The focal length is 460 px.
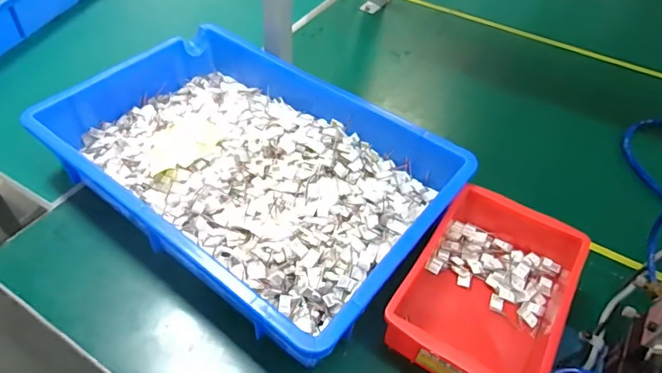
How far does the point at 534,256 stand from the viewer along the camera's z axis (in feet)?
1.635

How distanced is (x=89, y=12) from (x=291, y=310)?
73.7 cm

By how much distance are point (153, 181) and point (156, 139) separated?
7.4 cm

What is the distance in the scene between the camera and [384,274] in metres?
0.401

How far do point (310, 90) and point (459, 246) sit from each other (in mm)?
275

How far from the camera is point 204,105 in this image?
1.998 feet

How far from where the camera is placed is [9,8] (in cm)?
69.0

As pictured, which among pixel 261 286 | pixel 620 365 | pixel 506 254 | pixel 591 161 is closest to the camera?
pixel 620 365

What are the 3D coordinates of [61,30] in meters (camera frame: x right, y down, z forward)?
(-0.478, -0.276, 0.794)

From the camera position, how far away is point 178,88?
0.645m

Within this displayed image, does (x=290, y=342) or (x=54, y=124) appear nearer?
(x=290, y=342)

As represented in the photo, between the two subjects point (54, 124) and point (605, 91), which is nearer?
point (54, 124)

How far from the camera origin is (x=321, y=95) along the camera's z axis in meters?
0.600

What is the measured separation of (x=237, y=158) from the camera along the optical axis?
54.0 cm

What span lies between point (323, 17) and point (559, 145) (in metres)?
0.466

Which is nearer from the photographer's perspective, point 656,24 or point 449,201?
point 449,201

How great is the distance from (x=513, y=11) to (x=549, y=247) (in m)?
0.902

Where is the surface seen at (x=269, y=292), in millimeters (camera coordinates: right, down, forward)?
(-59, 101, 435)

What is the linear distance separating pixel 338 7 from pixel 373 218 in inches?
20.21

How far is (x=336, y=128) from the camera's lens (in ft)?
1.932

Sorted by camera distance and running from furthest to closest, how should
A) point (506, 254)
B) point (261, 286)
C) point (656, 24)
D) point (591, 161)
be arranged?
point (656, 24) → point (591, 161) → point (506, 254) → point (261, 286)

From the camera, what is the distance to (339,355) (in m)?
0.428

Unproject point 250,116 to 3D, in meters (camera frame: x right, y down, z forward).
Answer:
(-0.105, -0.090, 0.591)
